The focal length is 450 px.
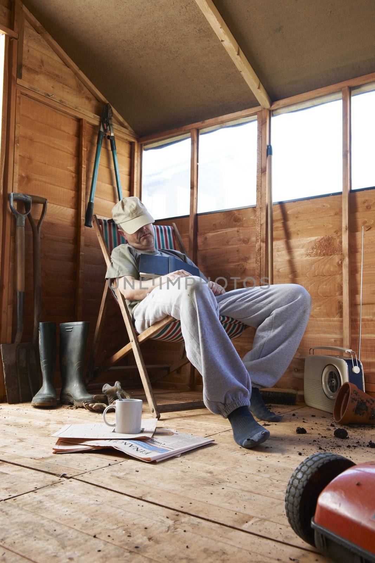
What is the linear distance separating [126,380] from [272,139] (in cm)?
188

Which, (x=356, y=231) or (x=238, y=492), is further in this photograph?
(x=356, y=231)

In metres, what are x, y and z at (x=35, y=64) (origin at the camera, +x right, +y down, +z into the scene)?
(-0.91, -1.29, 2.66)

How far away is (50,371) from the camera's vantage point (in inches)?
92.3

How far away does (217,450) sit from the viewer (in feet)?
4.54

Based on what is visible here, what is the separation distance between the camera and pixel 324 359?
7.22 ft

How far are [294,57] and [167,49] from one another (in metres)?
0.75

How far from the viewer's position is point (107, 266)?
93.0 inches

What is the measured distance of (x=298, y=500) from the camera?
736 millimetres

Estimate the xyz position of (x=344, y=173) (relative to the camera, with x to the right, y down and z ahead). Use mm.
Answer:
(875, -601, 2479)

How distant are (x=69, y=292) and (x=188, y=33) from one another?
1682 millimetres

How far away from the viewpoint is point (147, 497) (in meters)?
0.97

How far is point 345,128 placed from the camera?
8.25ft

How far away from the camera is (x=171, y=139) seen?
3242 mm

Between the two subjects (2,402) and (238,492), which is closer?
(238,492)

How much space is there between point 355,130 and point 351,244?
2.16 feet

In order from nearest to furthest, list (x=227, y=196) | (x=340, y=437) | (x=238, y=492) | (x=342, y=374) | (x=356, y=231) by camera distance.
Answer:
(x=238, y=492) < (x=340, y=437) < (x=342, y=374) < (x=356, y=231) < (x=227, y=196)

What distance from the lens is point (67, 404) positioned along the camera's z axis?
2320mm

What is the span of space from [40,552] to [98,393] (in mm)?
1870

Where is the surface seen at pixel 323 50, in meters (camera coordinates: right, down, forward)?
(0.74, -1.25, 2.41)

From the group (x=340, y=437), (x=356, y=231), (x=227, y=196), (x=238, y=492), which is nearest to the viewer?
(x=238, y=492)

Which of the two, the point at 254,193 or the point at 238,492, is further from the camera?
the point at 254,193

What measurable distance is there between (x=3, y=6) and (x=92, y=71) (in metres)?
0.61
